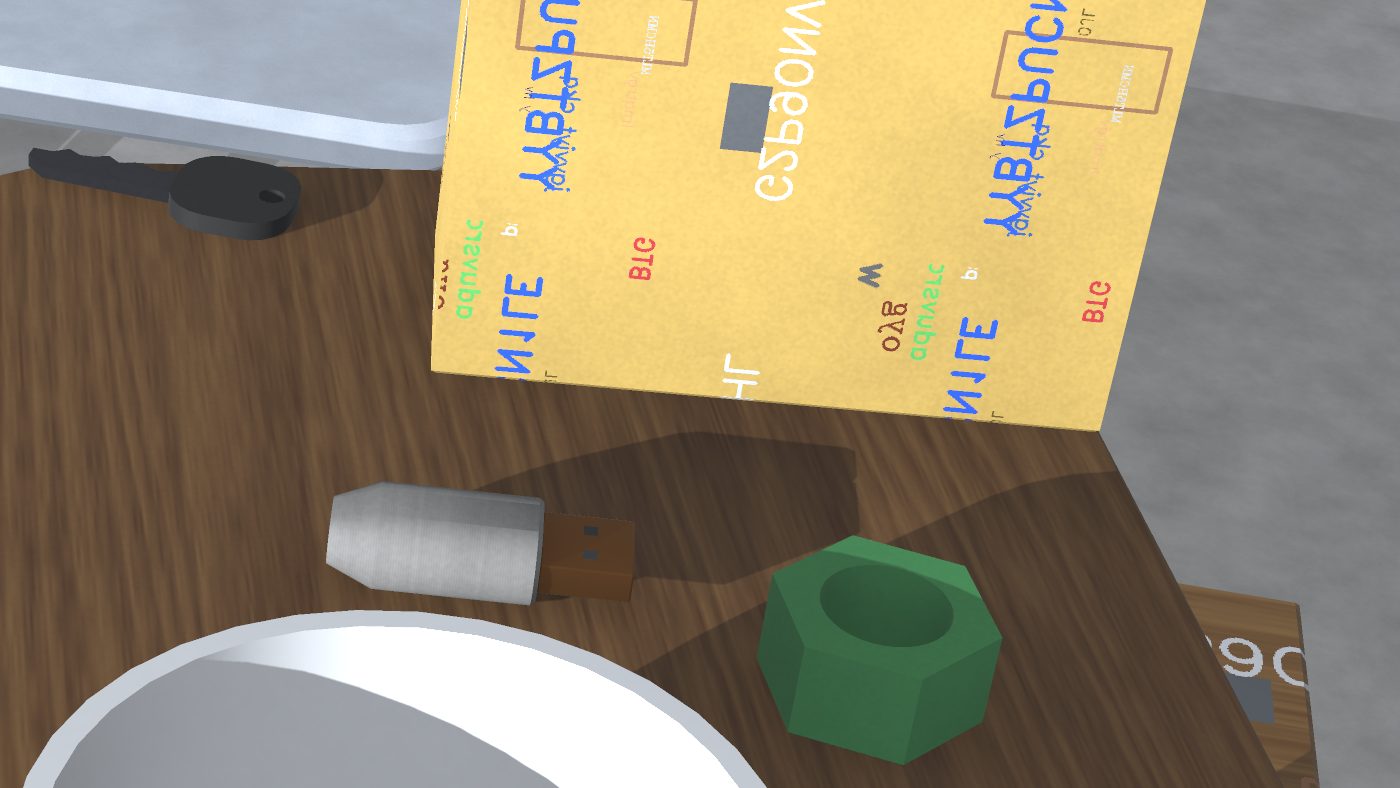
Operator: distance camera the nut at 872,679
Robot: 398 millimetres
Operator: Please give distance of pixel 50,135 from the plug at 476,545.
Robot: 2180 millimetres
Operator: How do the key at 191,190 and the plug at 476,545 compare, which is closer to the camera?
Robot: The plug
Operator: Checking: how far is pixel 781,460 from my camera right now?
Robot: 457 millimetres
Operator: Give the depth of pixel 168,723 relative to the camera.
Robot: 362 millimetres
